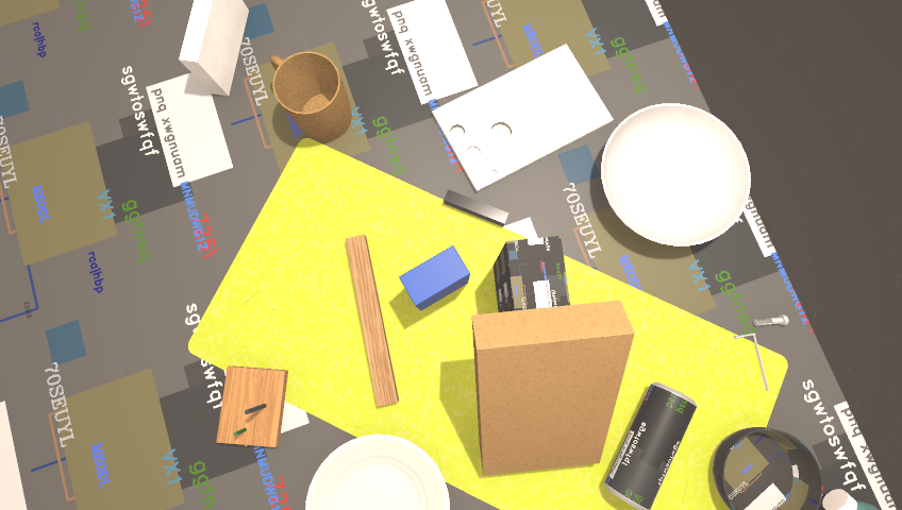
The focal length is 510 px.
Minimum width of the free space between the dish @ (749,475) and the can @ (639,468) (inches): 1.9
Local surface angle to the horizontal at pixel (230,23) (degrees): 90
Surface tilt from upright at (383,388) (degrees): 90
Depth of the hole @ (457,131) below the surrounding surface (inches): 0.3
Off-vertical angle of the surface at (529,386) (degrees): 39
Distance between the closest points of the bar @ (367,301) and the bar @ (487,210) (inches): 4.3
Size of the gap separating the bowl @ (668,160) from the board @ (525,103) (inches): 1.2
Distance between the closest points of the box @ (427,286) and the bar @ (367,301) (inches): 1.5
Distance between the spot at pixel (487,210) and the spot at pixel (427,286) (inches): 5.8
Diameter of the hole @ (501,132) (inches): 1.1
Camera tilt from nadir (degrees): 9
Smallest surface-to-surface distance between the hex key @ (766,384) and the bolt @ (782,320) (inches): 0.3
